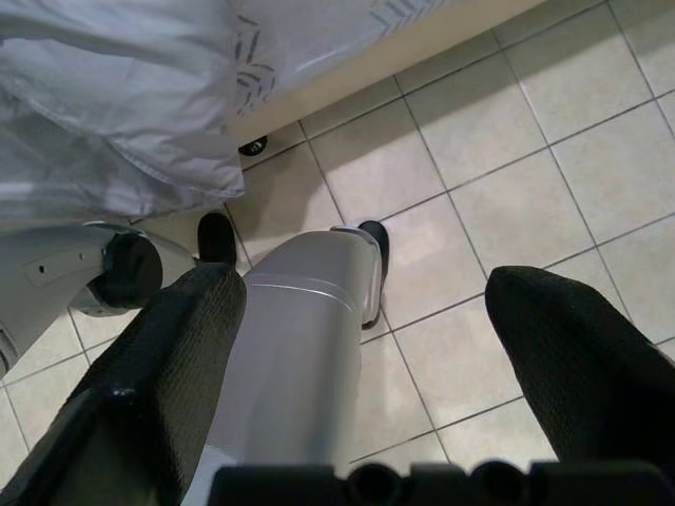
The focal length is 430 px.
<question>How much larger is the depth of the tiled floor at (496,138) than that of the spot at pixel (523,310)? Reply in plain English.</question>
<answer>59.7 centimetres farther.</answer>
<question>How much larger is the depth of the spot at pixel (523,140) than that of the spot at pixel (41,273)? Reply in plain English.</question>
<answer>37.2 centimetres farther.</answer>
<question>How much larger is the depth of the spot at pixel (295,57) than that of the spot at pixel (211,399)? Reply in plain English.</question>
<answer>36.7 centimetres farther.</answer>
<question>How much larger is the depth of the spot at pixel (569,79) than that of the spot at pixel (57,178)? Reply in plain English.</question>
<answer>27.3 centimetres farther.</answer>
